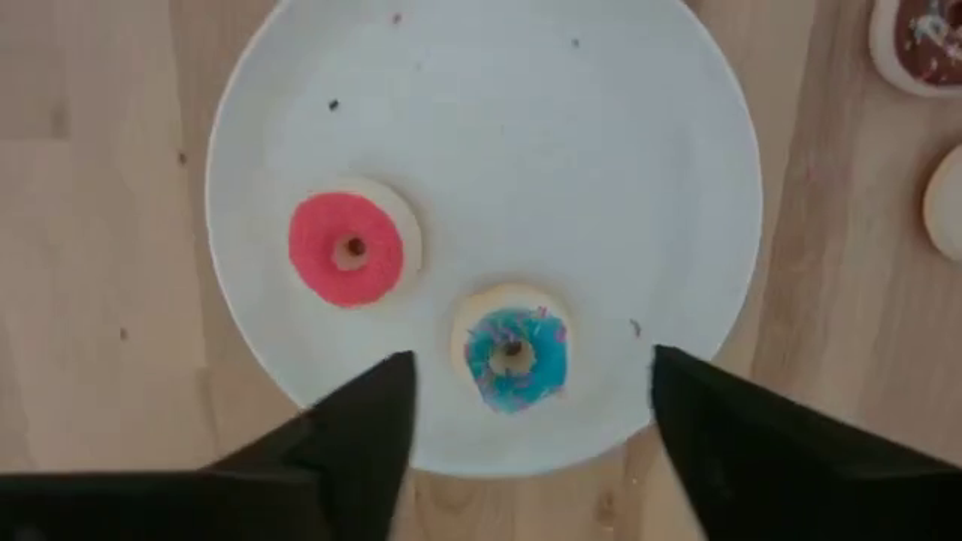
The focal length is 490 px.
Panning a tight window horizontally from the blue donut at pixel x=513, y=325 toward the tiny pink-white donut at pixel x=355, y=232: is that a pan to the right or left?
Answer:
Left
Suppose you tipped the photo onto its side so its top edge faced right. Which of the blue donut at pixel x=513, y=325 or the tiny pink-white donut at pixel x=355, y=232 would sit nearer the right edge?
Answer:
The tiny pink-white donut
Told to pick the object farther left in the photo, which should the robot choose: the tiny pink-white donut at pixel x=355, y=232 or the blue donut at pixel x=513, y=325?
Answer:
The tiny pink-white donut
